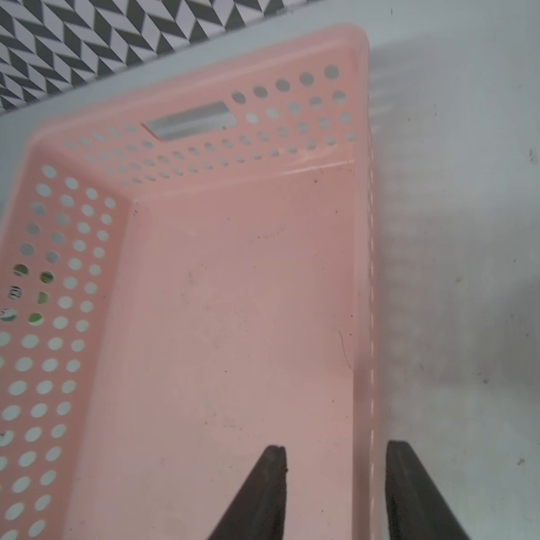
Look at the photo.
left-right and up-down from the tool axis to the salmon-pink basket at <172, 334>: left: 115 millimeters, then down: 50 millimeters
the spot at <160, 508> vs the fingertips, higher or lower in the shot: lower
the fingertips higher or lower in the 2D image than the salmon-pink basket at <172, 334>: lower
